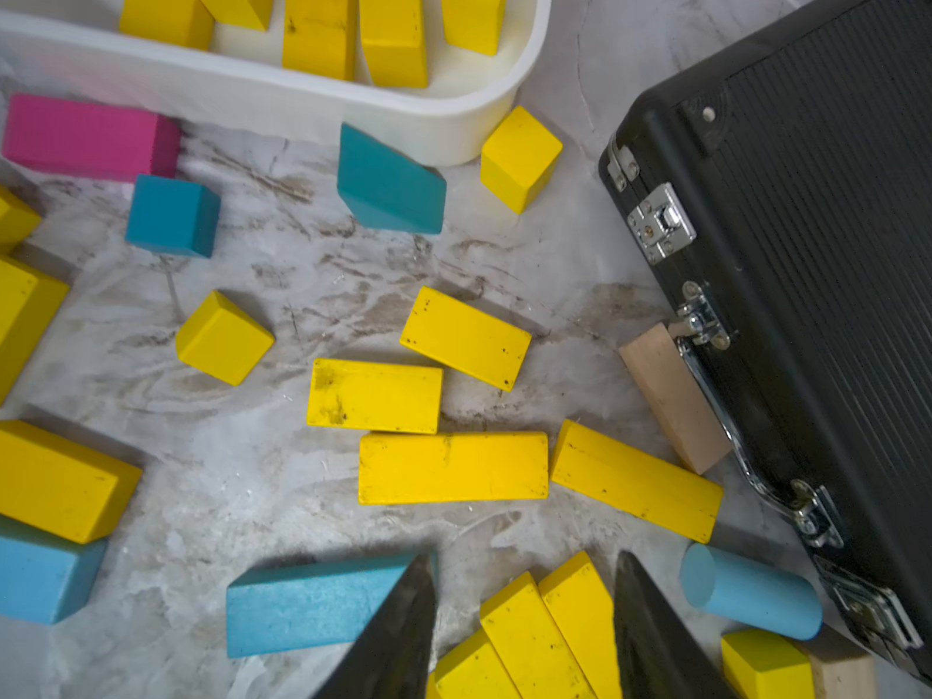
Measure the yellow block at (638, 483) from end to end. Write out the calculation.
True size ≈ 9.3 cm
Edges: (554, 448), (717, 516)
Size in the image = √((717 - 554)² + (516 - 448)²) = 177 px
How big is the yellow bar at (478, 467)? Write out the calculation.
True size ≈ 9.0 cm
Edges: (359, 469), (547, 467)
Size in the image = √((547 - 359)² + (469 - 467)²) = 188 px
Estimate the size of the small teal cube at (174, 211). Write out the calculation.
True size ≈ 3.2 cm
Edges: (167, 253), (180, 180)
Size in the image = √((180 - 167)² + (253 - 180)²) = 74 px
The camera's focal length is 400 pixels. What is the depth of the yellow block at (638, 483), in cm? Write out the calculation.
Depth = focal length · true size / size in the image = 400 · 9.3 / 177 = 21.0 cm
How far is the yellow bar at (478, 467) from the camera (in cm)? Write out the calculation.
Depth = focal length · true size / size in the image = 400 · 9.0 / 188 = 19.1 cm
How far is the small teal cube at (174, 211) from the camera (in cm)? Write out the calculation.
Depth = focal length · true size / size in the image = 400 · 3.2 / 74 = 17.3 cm
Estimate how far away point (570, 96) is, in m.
0.23
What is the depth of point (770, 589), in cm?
19.6
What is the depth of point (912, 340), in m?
0.18
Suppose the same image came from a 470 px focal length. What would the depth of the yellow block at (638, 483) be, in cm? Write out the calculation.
Depth = focal length · true size / size in the image = 470 · 9.3 / 177 = 24.7 cm
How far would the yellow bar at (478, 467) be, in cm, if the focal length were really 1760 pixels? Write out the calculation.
Depth = focal length · true size / size in the image = 1760 · 9.0 / 188 = 84.3 cm
